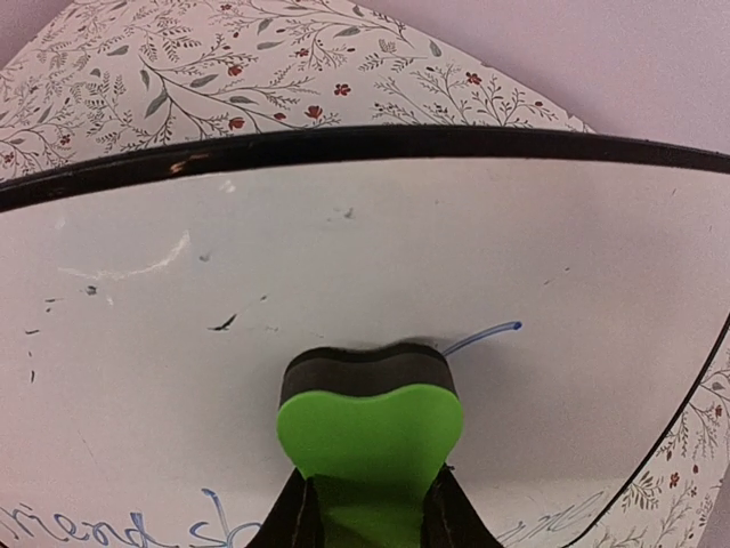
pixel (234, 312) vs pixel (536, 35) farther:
pixel (536, 35)
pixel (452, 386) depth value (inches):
2.9
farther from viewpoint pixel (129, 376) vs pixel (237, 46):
pixel (237, 46)
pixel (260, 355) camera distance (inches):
3.3
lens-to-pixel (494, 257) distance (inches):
3.2
